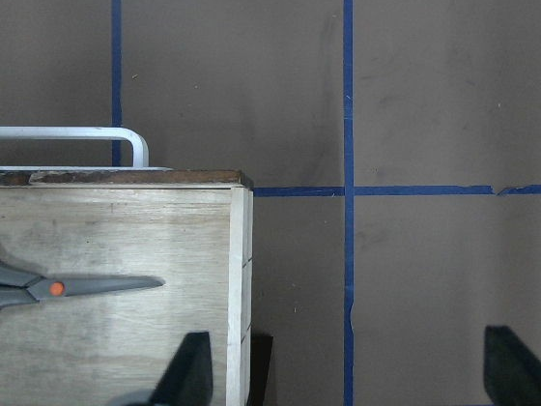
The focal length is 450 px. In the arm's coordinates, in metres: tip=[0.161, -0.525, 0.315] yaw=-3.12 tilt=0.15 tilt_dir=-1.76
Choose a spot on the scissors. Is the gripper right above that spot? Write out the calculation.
Scissors: pixel (22, 287)
Spot straight below the gripper: (316, 241)
Error right in the image ≈ -0.234 m
Error up in the image ≈ -0.017 m
Image right, in the arm's axes = (cos(yaw), sin(yaw)) = (cos(-3.12), sin(-3.12)) = (-1.000, -0.022)
Image up, in the arm's axes = (-sin(yaw), cos(yaw)) = (0.022, -1.000)
Move = error right × image right + error up × image up = -0.234 × (-1.000, -0.022) + (-0.017) × (0.022, -1.000) = (0.234, 0.022) m
Goal = tip + move = (0.161, -0.525) + (0.234, 0.022) = (0.395, -0.503) m
Length of the move = √(0.234² + 0.022²) = 0.235 m
Lined up (within 0.02 m)? 0.235 ≥ 0.02, so no
